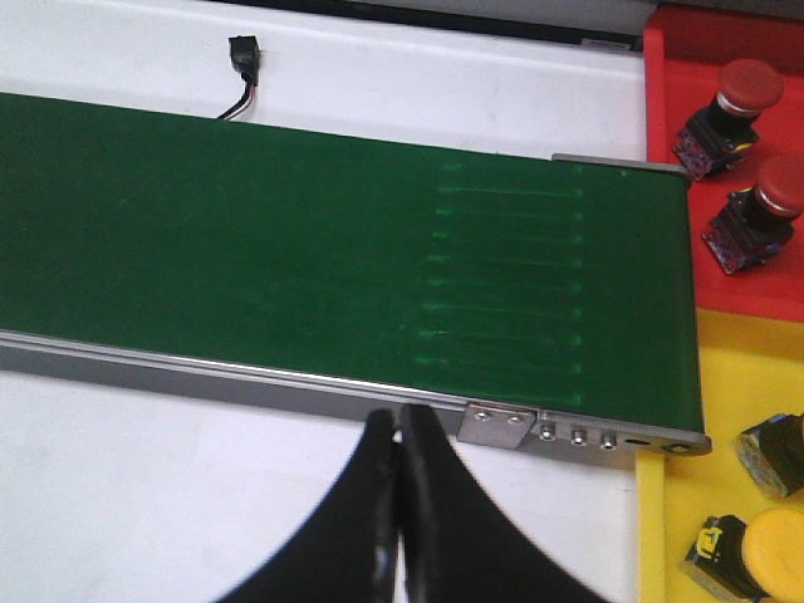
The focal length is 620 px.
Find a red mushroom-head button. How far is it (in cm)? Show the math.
Location: (751, 84)
Edge pixels: (720, 85), (783, 85)
Size in pixels = 783 - 720 = 63 px
Actual size ≈ 3.6 cm
Distance from the camera = focal length · actual size / size in pixels = 620 · 3.6 / 63 = 35.4 cm
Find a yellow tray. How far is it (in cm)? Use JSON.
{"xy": [751, 357], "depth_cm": 37.2}
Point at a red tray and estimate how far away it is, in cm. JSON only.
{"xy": [691, 43], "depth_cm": 46.9}
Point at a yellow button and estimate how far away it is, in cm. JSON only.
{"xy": [774, 534], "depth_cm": 25.8}
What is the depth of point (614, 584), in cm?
32.0
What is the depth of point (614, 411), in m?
0.290
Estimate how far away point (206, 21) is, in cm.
50.6
